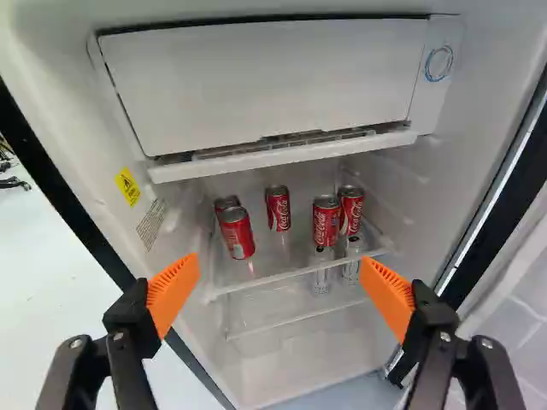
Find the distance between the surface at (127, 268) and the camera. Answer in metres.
0.204
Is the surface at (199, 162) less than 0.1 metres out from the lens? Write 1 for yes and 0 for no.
0
